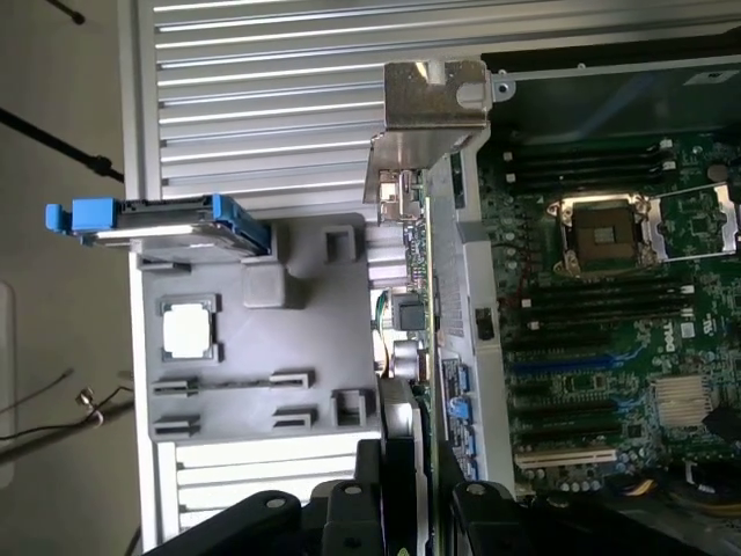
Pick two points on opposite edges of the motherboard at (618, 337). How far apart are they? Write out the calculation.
Physical span: about 30.8 cm
Edges: (608, 140), (625, 474)
Span in pixels = sqrt((625 - 608)^2 + (474 - 140)^2) = 334 px
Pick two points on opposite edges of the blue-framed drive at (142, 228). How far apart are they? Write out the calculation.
Physical span: about 16.3 cm
Edges: (48, 228), (269, 228)
Span in pixels = 269 - 48 = 221 px
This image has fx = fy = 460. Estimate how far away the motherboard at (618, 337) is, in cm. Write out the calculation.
Depth = focal length * physical span / span in pixels = 460 * 30.8 / 334 = 42.4 cm
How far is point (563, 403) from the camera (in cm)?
41.6
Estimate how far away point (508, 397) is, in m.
0.42
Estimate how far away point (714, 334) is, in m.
0.42
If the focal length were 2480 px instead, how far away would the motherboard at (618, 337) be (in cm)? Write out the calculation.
Depth = focal length * physical span / span in pixels = 2480 * 30.8 / 334 = 228.7 cm
